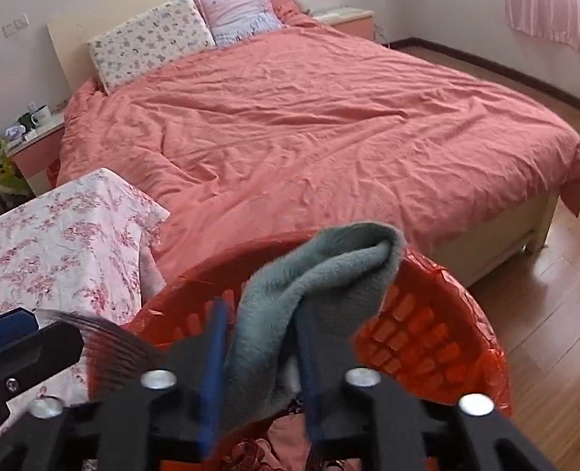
From where this photo was taken, how far away is the grey-green cloth at column 323, row 275? Roughly is fine.
5 in, roughly.

In terms of distance from the camera, does the bed at column 323, row 123 exceed pixel column 539, row 10? Return a boolean.
false

What's the depth to the orange trash basket at column 439, row 324? Roughly is fine.
Looks like 11 in.

